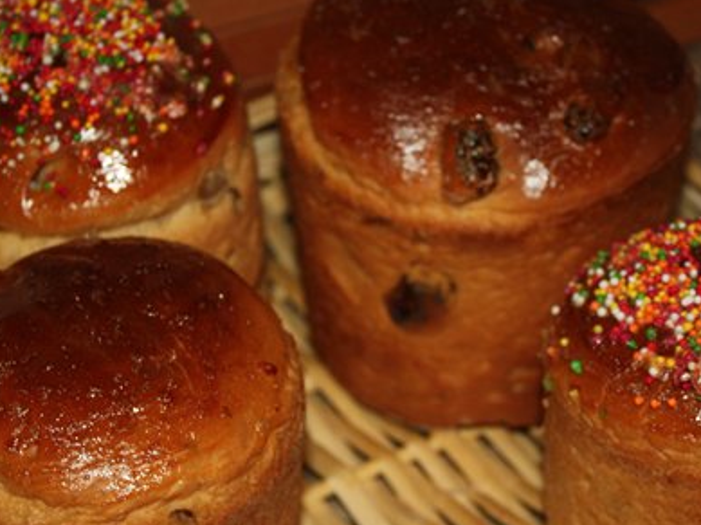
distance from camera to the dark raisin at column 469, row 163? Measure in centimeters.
It's roughly 61.4 centimeters from the lens.
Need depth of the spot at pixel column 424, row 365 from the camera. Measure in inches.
I'd say 26.2 inches.
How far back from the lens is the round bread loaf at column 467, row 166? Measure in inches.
Around 24.2 inches.
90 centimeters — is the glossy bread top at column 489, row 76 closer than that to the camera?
Yep
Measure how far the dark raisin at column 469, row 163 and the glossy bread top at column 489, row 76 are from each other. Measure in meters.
It's about 0.027 meters.
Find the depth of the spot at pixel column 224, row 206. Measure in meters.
I'd say 0.648 meters.
